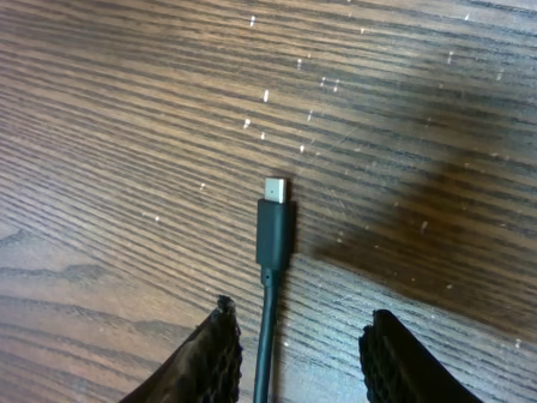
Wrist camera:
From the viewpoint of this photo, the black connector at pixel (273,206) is 12 cm away.
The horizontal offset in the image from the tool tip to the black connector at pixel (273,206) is 1 cm left.
